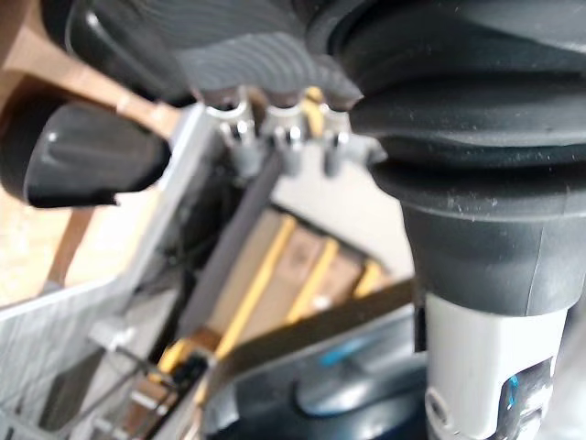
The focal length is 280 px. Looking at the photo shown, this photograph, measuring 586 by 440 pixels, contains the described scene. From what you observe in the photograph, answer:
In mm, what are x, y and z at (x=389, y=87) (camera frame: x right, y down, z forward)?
(20, -32, 64)

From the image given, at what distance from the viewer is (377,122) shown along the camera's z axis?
67mm

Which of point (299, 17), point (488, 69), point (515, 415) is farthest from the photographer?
point (515, 415)

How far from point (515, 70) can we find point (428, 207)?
0.030 meters

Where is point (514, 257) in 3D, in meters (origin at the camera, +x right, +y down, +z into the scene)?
(0.048, 0.007, 0.063)

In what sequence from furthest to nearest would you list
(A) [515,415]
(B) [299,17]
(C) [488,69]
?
(A) [515,415] → (B) [299,17] → (C) [488,69]

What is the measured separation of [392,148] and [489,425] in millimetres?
154

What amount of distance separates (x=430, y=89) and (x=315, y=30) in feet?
0.141

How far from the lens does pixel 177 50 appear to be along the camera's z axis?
109 millimetres

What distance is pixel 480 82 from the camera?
0.053 meters

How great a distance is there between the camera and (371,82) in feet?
0.225

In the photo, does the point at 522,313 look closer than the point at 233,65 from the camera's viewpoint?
Yes

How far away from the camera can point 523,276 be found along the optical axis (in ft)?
0.212

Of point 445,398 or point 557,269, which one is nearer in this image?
point 557,269

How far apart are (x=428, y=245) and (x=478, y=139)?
29mm

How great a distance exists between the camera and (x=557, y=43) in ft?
0.185

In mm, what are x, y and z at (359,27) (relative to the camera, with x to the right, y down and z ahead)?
(15, -54, 75)

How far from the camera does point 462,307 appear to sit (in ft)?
0.241

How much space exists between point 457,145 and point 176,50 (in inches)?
4.31

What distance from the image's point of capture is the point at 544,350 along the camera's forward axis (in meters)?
0.095

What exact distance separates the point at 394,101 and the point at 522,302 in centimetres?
5.7

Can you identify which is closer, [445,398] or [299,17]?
[299,17]

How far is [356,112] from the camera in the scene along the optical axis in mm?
74
